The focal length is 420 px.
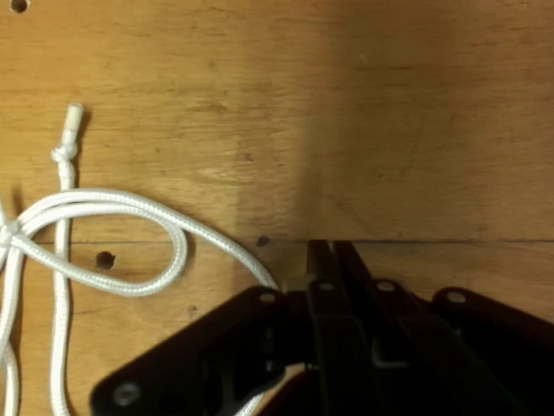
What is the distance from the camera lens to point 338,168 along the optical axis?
196 millimetres

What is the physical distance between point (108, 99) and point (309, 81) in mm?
96

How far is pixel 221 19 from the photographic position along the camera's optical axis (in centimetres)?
19.7

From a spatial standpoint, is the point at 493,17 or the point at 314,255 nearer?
the point at 314,255

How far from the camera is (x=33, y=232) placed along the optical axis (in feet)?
0.655

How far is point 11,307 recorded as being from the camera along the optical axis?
0.201 m

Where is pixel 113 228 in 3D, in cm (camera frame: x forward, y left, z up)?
(20.3, 8.0, -1.0)

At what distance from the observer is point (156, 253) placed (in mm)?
202

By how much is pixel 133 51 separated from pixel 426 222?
0.520 ft

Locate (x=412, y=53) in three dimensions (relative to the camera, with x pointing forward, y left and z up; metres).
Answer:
(0.193, -0.060, 0.069)

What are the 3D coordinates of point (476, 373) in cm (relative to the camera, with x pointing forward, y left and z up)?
(8.6, -3.9, -3.3)

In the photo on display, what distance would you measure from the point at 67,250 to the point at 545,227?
0.221 metres

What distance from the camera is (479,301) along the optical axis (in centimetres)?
12.2

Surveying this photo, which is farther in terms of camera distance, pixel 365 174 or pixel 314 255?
pixel 365 174

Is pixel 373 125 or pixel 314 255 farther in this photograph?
pixel 373 125

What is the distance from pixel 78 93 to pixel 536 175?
214 millimetres

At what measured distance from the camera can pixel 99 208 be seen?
0.197 meters

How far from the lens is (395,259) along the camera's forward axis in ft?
0.642

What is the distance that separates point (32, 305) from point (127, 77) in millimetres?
123

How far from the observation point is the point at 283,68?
0.643 ft

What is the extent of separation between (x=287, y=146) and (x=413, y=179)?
59mm
